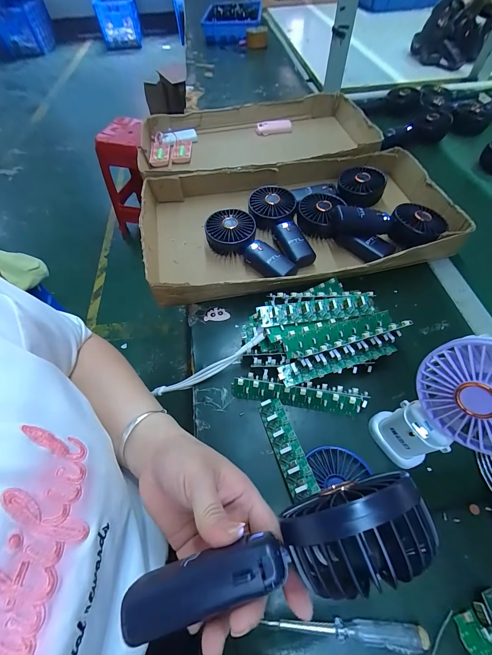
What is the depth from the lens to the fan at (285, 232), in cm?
50.1
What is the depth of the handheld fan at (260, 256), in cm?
48.2
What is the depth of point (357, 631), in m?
0.232
